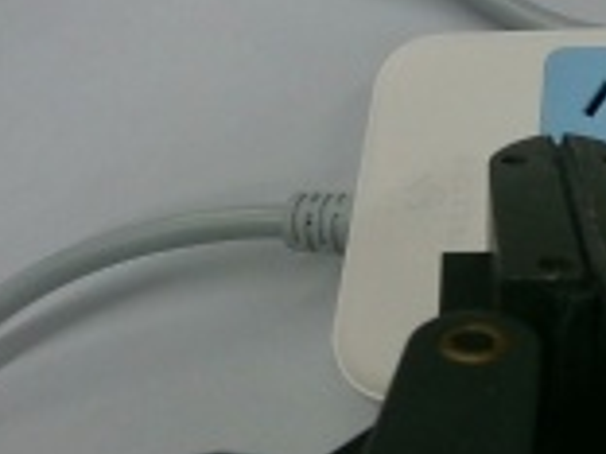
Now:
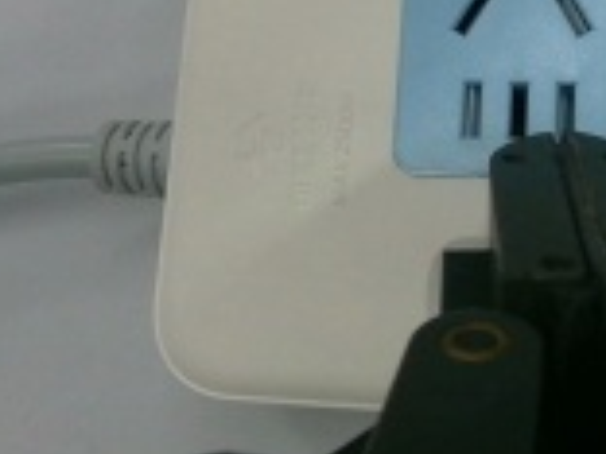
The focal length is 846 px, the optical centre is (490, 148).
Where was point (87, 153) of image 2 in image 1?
[280, 216]
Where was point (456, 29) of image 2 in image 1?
[585, 112]
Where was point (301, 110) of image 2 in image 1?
[460, 173]
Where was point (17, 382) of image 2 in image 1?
[194, 419]
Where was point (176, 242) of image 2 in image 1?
[356, 274]
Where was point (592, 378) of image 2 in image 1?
on the gripper
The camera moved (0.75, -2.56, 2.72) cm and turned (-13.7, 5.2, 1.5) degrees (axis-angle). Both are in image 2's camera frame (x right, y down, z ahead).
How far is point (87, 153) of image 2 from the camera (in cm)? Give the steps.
In image 1: (280, 216)
Lens distortion: small
Corrected for the turn = (280, 216) rotated by (13.7, -5.2, -1.5) degrees = (193, 18)
Parallax in y = 18 - 153 = -135 px
Pixels from centre = 18 - 148 = -130 px
Depth = (focal length · move down - pixels from centre · move ahead) / parallax = (846 · (-2.56) - (-130) · 2.72) / (-135) = (-2165.76 - (-353.6)) / (-135) = -1812.16 / (-135) = 13.4 cm
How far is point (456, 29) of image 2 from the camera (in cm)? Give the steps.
In image 1: (585, 112)
Lens distortion: small
Corrected for the turn = (585, 112) rotated by (13.7, -5.2, -1.5) degrees = (506, -98)
Parallax in y = -98 - 29 = -127 px
Pixels from centre = -98 - 148 = -246 px
Depth = (focal length · move down - pixels from centre · move ahead) / parallax = (846 · (-2.56) - (-246) · 2.72) / (-127) = (-2165.76 - (-669.12)) / (-127) = -1496.64 / (-127) = 11.8 cm
